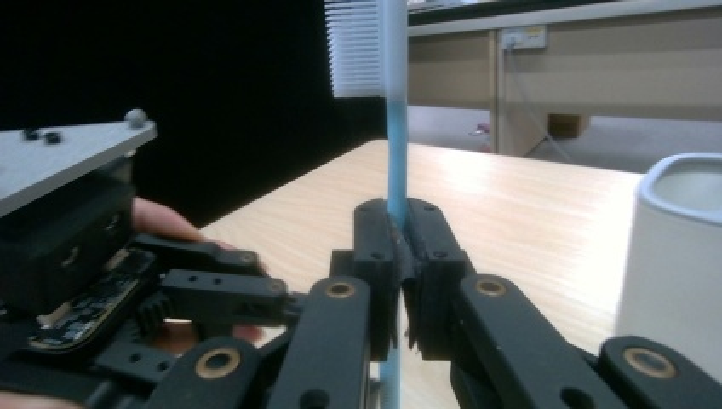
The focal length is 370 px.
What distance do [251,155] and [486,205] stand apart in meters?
0.987

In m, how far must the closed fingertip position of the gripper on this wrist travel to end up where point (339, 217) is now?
0.336

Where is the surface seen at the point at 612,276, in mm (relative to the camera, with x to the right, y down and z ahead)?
(198, 57, 290)

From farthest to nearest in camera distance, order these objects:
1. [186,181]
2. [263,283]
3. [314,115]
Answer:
[314,115] > [186,181] > [263,283]

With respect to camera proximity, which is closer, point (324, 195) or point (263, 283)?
point (263, 283)

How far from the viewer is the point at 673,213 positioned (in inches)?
6.75

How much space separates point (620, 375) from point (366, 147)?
0.600 m

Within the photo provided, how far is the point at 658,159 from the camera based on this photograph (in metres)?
1.534

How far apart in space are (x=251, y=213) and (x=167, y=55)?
711mm

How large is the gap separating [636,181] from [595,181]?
0.126 feet

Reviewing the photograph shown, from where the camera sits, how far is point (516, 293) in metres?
0.070

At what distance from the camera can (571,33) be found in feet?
4.145

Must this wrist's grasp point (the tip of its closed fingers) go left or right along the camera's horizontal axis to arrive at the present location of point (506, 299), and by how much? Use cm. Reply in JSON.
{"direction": "right", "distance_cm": 1.8}

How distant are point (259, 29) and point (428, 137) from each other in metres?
1.356

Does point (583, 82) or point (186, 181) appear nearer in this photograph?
point (186, 181)

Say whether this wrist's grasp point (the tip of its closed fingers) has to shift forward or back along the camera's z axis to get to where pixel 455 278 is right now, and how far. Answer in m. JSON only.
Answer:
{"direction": "back", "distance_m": 0.035}

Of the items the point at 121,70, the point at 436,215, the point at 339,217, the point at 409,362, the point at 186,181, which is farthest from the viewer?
the point at 186,181

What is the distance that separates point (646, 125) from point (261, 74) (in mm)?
1868

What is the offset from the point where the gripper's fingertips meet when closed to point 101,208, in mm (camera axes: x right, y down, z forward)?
(-102, -5, 20)

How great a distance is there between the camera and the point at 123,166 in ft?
0.471

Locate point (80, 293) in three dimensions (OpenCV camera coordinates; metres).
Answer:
(-0.102, 0.033, 0.134)

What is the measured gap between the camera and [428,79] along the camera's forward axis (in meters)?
1.745

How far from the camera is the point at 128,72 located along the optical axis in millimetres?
894

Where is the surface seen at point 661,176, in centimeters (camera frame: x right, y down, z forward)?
(16.7, -1.5, 20.4)

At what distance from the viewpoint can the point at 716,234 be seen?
163mm

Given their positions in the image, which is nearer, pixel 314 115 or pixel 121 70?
pixel 121 70

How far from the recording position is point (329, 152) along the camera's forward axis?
1519 mm
